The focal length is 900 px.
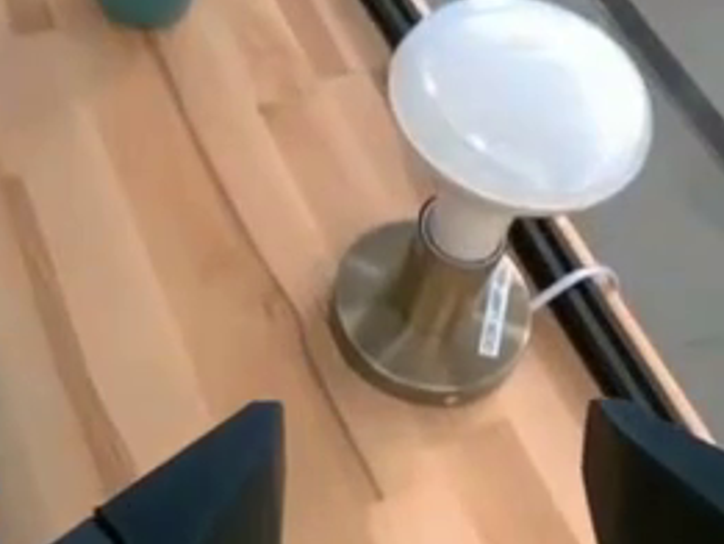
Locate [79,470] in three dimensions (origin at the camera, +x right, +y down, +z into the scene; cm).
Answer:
(-12.0, 8.4, 38.1)

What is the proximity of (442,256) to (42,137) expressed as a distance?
0.23 m

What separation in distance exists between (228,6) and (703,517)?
20.47 inches

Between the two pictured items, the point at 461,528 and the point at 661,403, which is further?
the point at 661,403

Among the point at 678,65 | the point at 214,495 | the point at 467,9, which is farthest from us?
the point at 678,65

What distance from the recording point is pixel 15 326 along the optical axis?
1.350ft

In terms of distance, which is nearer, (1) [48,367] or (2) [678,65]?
(1) [48,367]

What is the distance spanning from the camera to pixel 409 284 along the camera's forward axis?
0.41 meters

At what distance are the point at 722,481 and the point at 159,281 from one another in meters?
0.38

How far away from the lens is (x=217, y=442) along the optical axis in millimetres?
92

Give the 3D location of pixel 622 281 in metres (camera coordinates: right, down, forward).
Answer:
(0.460, 0.017, 1.587)

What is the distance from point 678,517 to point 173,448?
0.34 m

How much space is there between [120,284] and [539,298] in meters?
0.20

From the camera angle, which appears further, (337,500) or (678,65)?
(678,65)

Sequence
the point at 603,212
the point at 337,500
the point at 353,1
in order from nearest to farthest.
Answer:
1. the point at 337,500
2. the point at 353,1
3. the point at 603,212

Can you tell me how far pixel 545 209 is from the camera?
0.967 ft

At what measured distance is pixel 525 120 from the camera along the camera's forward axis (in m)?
0.30

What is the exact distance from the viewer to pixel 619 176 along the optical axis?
0.30 metres

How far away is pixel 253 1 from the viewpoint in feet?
1.83

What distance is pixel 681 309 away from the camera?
1.57 m

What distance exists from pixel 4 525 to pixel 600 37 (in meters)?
0.30

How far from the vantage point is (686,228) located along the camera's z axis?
5.524 feet

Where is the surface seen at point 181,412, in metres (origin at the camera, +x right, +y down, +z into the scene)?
(-0.081, 0.063, 0.404)
